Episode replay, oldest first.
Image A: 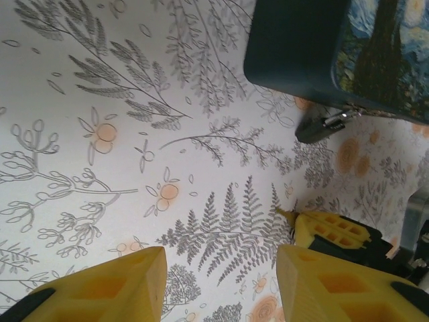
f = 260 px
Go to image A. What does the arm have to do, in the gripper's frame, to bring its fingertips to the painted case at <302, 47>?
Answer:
4.5 cm to the right, 6.6 cm up, 8.7 cm forward
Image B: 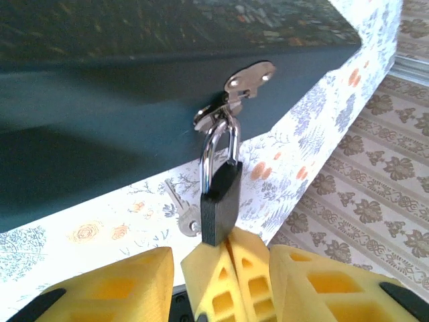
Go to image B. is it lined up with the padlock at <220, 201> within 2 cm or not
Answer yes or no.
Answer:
yes
